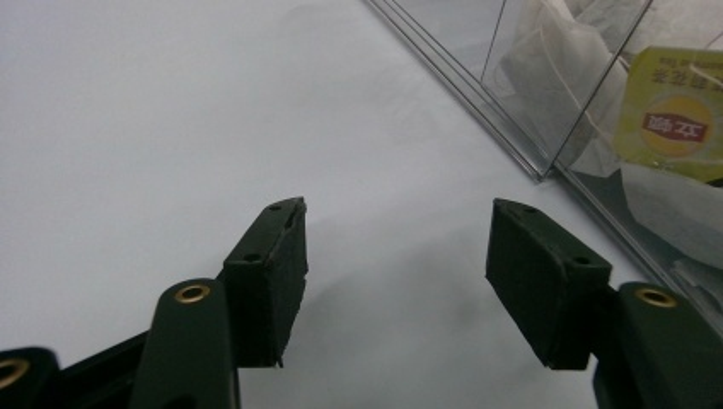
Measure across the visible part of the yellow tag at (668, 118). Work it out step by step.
Actual span ≈ 3.2 cm
Opposite edges: (668, 48), (668, 171)
Span in the image = 171 − 48 = 123 px
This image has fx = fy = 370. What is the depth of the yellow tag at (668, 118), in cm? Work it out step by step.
Distance from the camera = focal length × actual span ÷ span in the image = 370 × 3.2 ÷ 123 = 9.6 cm
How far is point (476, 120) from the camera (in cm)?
16.4
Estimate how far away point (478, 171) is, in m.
0.15
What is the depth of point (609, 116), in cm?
11.1
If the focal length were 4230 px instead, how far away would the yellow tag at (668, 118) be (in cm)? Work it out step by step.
Distance from the camera = focal length × actual span ÷ span in the image = 4230 × 3.2 ÷ 123 = 110.0 cm
